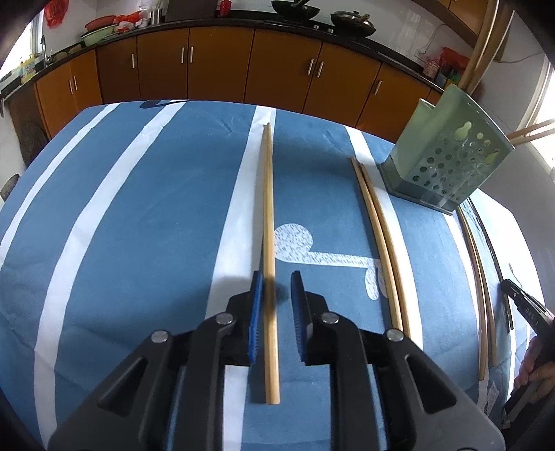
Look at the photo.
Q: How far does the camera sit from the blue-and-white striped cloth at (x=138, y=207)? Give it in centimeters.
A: 14.2 centimeters
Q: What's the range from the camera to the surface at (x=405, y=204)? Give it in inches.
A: 8.3 inches
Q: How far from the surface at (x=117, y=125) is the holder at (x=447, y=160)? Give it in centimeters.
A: 39.8 centimeters
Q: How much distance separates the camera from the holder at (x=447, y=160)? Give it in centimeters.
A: 16.2 centimeters
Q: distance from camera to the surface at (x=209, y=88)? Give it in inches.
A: 42.5 inches
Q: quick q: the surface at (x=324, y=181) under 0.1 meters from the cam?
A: no
